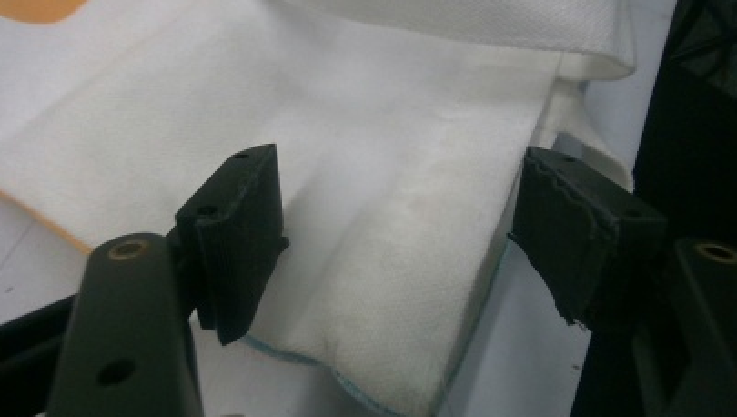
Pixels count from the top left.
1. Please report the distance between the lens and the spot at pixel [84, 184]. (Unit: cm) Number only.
13.6
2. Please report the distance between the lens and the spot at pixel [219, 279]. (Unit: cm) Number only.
7.7
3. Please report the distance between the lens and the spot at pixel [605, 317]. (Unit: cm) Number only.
7.9
